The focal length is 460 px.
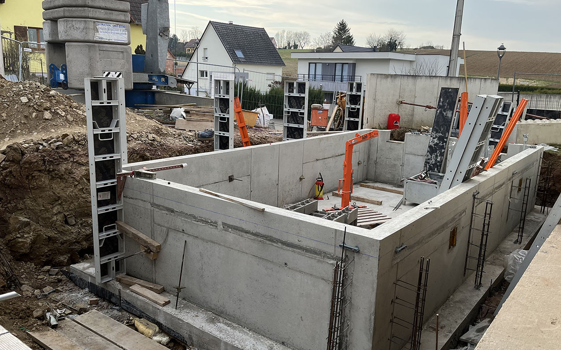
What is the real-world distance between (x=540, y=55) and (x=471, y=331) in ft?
264

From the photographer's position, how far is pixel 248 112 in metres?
17.8

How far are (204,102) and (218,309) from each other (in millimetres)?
12681

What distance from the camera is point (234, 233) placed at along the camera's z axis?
7.39 meters

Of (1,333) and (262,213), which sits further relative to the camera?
(262,213)

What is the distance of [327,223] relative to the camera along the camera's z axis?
649cm

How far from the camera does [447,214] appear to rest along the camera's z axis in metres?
7.83

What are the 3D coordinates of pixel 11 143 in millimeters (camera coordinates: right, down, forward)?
(-6306, -751, 10758)

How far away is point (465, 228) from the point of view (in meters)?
8.96

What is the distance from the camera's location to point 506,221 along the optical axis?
12023 mm

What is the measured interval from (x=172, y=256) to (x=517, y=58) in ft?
263

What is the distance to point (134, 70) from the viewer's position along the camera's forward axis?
723 inches

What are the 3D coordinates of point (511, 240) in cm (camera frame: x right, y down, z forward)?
(616, 175, 1213)

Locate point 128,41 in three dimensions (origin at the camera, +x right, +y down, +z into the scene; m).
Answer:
(-5.01, -4.40, 15.13)

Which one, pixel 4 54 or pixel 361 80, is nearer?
pixel 4 54

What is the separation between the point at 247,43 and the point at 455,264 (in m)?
37.0

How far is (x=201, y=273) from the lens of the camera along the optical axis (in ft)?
26.3

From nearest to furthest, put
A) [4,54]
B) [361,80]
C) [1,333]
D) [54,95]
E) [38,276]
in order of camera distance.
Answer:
[1,333], [38,276], [54,95], [4,54], [361,80]

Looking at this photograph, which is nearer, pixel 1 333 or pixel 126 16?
pixel 1 333

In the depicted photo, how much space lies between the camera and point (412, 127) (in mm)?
20717

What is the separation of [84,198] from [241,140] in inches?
227

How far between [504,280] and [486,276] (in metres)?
0.48

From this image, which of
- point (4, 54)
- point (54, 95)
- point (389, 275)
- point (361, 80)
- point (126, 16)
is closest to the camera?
point (389, 275)
